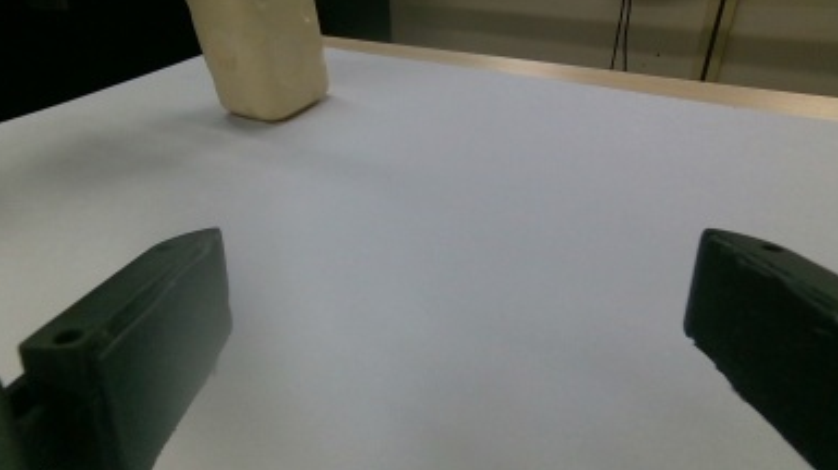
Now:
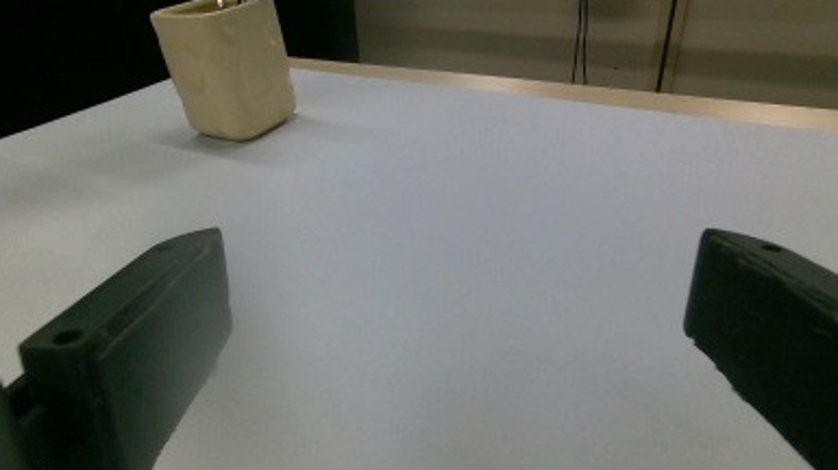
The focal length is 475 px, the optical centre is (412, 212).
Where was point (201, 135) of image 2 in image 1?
[232, 115]
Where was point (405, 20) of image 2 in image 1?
[440, 0]
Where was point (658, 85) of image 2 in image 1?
[703, 74]
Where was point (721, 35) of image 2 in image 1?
[777, 22]
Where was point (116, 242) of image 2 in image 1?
[144, 222]
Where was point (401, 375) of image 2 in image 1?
[432, 381]
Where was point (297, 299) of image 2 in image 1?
[324, 291]
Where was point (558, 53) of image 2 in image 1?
[599, 38]
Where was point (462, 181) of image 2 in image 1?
[500, 172]
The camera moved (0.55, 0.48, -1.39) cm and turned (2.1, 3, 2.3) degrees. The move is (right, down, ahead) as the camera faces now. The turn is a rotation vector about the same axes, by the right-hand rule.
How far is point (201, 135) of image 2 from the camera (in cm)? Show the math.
In image 1: (232, 115)
Lens distortion: small
Corrected for the turn = (232, 115) rotated by (-2.1, -3, -2.3) degrees = (201, 139)
Parallax in y = 139 - 135 = 4 px, too small to triangulate
Depth ≈ 44.2 cm
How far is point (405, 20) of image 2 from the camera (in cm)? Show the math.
In image 1: (440, 0)
Lens distortion: small
Corrected for the turn = (440, 0) rotated by (-2.1, -3, -2.3) degrees = (407, 20)
Parallax in x = 407 - 405 = 2 px, too small to triangulate
Depth ≈ 161.8 cm
